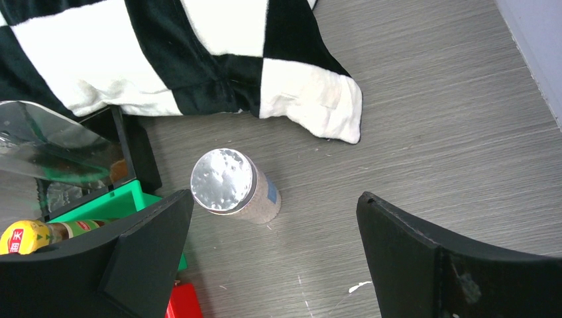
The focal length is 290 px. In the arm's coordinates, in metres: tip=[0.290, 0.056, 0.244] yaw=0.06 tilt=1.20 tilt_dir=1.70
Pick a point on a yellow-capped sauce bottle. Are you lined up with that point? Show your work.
Yellow-capped sauce bottle: at (30, 234)
Where the gripper would land if it went straight down: (308, 232)
Error right in the picture: about -0.192 m
Error up in the picture: about -0.015 m
Picture right, in the arm's axes = (cos(yaw), sin(yaw)) = (cos(0.06), sin(0.06)) = (0.998, 0.060)
Picture up, in the arm's axes = (-sin(yaw), cos(yaw)) = (-0.060, 0.998)
Move = error right * picture right + error up * picture up = -0.192 * (0.998, 0.060) + (-0.015) * (-0.060, 0.998) = (-0.191, -0.026) m
Goal = tip + move = (0.290, 0.056) + (-0.191, -0.026) = (0.099, 0.030) m
Distance to move = sqrt((-0.191)^2 + (-0.026)^2) = 0.193 m
Lined up (within 0.02 m)? 0.193 >= 0.02, so no
